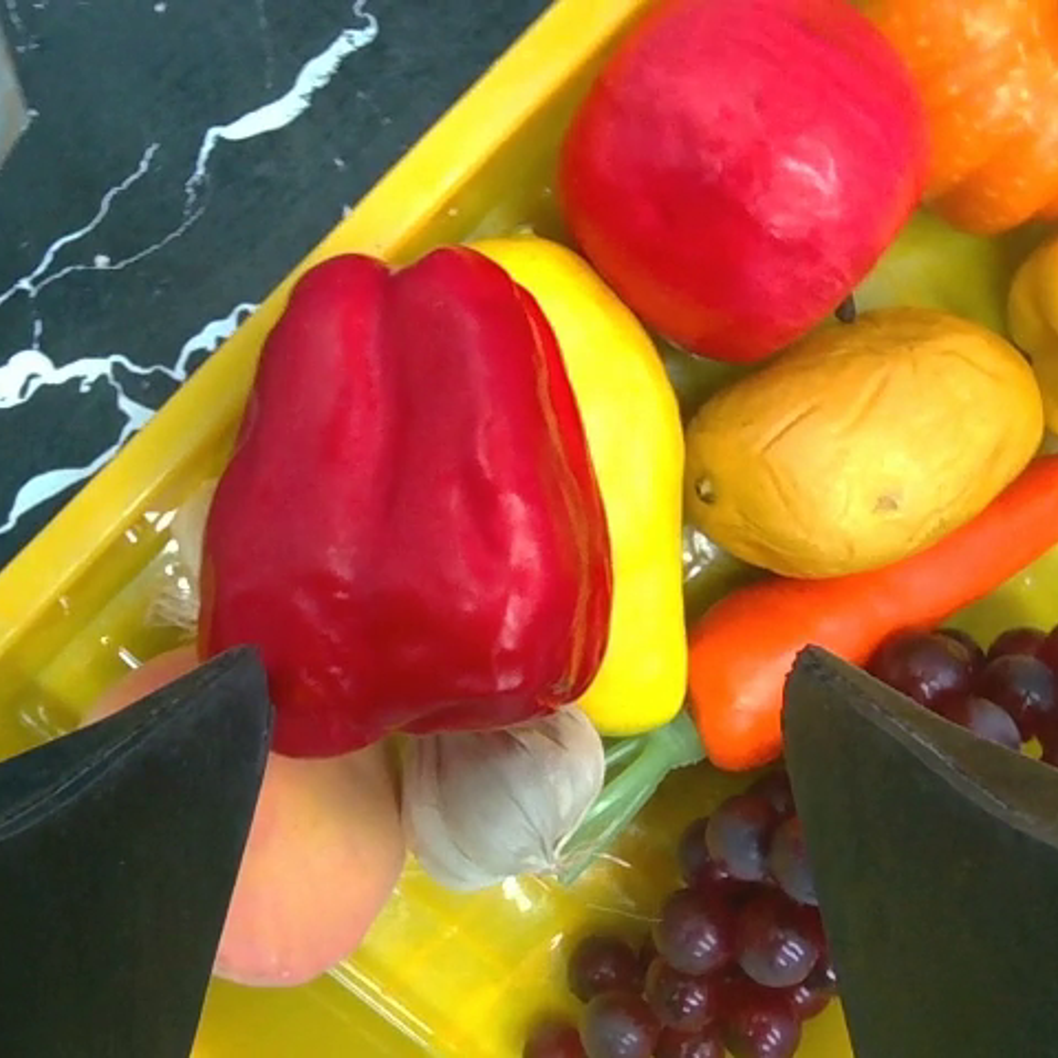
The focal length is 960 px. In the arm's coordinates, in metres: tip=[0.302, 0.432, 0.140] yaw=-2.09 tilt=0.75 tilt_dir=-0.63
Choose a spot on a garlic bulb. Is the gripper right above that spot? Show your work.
Garlic bulb: pixel (503, 783)
Going straight down, the gripper lands at: (484, 651)
Error right in the picture ≈ 0.006 m
Error up in the picture ≈ -0.039 m
Picture right, in the arm's axes = (cos(yaw), sin(yaw)) = (cos(-2.09), sin(-2.09)) = (-0.496, -0.868)
Picture up, in the arm's axes = (-sin(yaw), cos(yaw)) = (0.868, -0.496)
Move = error right * picture right + error up * picture up = 0.006 * (-0.496, -0.868) + (-0.039) * (0.868, -0.496) = (-0.037, 0.014) m
New position = tip + move = (0.302, 0.432) + (-0.037, 0.014) = (0.265, 0.446) m
Distance to move = sqrt((-0.037)^2 + 0.014^2) = 0.040 m
Lined up (within 0.02 m)? 0.040 >= 0.02, so no
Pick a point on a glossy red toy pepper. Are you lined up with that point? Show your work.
Glossy red toy pepper: pixel (406, 545)
Going straight down, the gripper lands at: (484, 651)
Error right in the picture ≈ -0.012 m
Error up in the picture ≈ 0.016 m
Picture right, in the arm's axes = (cos(yaw), sin(yaw)) = (cos(-2.09), sin(-2.09)) = (-0.496, -0.868)
Picture up, in the arm's axes = (-sin(yaw), cos(yaw)) = (0.868, -0.496)
Move = error right * picture right + error up * picture up = -0.012 * (-0.496, -0.868) + 0.016 * (0.868, -0.496) = (0.020, 0.002) m
New position = tip + move = (0.302, 0.432) + (0.020, 0.002) = (0.322, 0.434) m
Distance to move = sqrt(0.020^2 + 0.002^2) = 0.02010 m
Lined up (within 0.02 m)? 0.02010 >= 0.02, so no
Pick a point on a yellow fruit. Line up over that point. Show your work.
Yellow fruit: pixel (860, 446)
Going straight down, the gripper lands at: (484, 651)
Error right in the picture ≈ 0.087 m
Error up in the picture ≈ 0.030 m
Picture right, in the arm's axes = (cos(yaw), sin(yaw)) = (cos(-2.09), sin(-2.09)) = (-0.496, -0.868)
Picture up, in the arm's axes = (-sin(yaw), cos(yaw)) = (0.868, -0.496)
Move = error right * picture right + error up * picture up = 0.087 * (-0.496, -0.868) + 0.030 * (0.868, -0.496) = (-0.017, -0.090) m
New position = tip + move = (0.302, 0.432) + (-0.017, -0.090) = (0.285, 0.342) m
Distance to move = sqrt((-0.017)^2 + (-0.090)^2) = 0.092 m
Already lined up (within 0.02 m)? 0.092 >= 0.02, so no
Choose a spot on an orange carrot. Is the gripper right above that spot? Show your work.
Orange carrot: pixel (840, 611)
Going straight down, the gripper lands at: (484, 651)
Error right in the picture ≈ 0.095 m
Error up in the picture ≈ -0.014 m (measured parallel to the ground, though from here the point appears above the landing spot)
Picture right, in the arm's axes = (cos(yaw), sin(yaw)) = (cos(-2.09), sin(-2.09)) = (-0.496, -0.868)
Picture up, in the arm's axes = (-sin(yaw), cos(yaw)) = (0.868, -0.496)
Move = error right * picture right + error up * picture up = 0.095 * (-0.496, -0.868) + (-0.014) * (0.868, -0.496) = (-0.059, -0.076) m
New position = tip + move = (0.302, 0.432) + (-0.059, -0.076) = (0.243, 0.356) m
Distance to move = sqrt((-0.059)^2 + (-0.076)^2) = 0.096 m
Lined up (within 0.02 m)? 0.096 >= 0.02, so no
